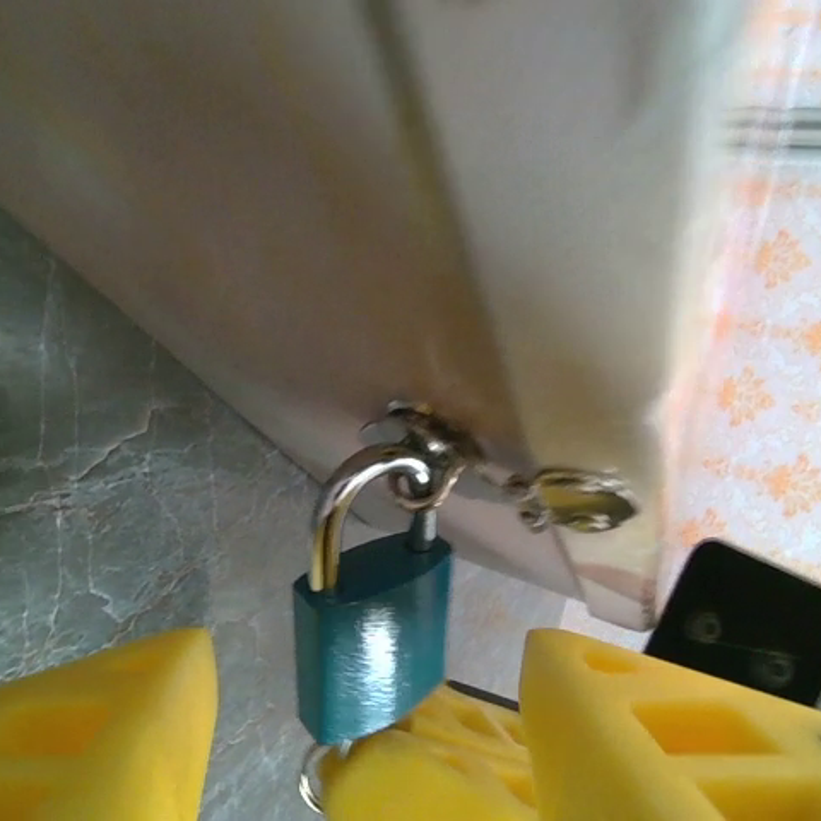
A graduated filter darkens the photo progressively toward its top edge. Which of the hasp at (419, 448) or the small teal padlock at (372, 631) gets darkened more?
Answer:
The hasp.
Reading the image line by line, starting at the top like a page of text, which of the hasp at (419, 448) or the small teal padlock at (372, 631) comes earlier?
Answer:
The hasp.
